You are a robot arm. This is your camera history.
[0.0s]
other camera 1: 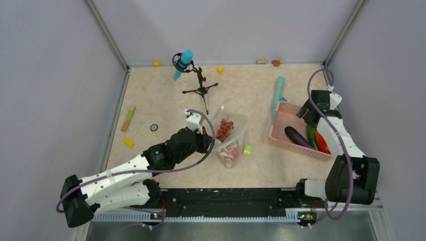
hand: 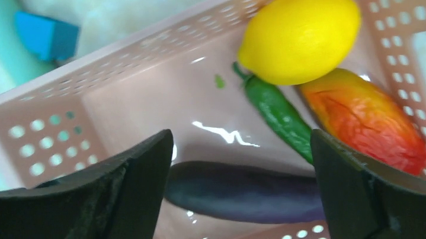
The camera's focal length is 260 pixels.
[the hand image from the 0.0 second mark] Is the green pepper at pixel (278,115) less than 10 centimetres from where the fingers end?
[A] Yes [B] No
A
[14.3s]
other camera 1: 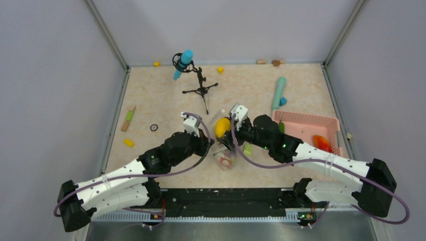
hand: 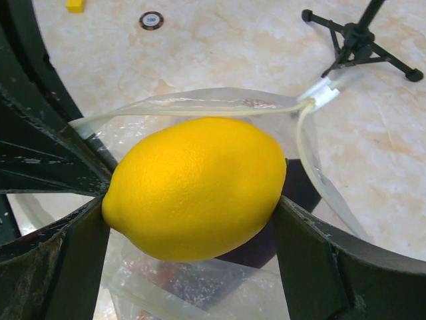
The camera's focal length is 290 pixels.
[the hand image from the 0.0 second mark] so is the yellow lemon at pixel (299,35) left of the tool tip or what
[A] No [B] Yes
A
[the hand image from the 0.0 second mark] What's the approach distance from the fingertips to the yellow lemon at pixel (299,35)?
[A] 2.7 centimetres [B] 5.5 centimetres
B
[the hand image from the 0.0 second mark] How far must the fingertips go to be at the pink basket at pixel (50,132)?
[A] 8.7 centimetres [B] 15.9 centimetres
B
